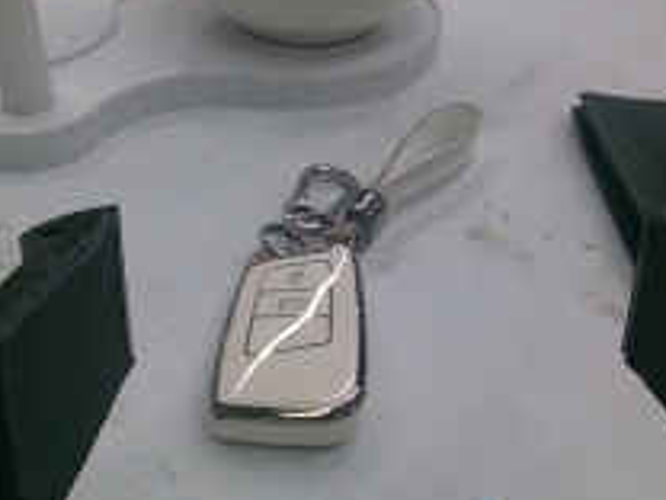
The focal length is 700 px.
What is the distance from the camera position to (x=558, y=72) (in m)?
0.353

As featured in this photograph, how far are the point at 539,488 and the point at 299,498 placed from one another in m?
0.060

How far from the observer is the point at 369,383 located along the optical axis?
7.75 inches

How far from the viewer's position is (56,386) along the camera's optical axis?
0.080 meters

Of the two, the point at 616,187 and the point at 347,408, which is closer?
the point at 347,408

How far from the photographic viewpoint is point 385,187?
0.812 ft

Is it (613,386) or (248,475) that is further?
(613,386)

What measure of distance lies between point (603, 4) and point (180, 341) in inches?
14.03

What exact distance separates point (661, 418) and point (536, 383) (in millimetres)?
35

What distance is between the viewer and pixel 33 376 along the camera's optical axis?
0.246ft

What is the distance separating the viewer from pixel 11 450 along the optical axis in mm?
71

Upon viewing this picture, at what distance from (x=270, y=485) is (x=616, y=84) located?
275mm

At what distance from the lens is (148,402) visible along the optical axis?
18.6cm

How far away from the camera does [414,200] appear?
0.857 feet

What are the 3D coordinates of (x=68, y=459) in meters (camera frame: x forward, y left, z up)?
(0.083, 0.032, -0.025)

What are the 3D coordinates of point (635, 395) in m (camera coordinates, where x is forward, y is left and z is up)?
(0.201, -0.086, -0.042)

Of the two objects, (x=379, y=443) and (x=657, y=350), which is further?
(x=379, y=443)
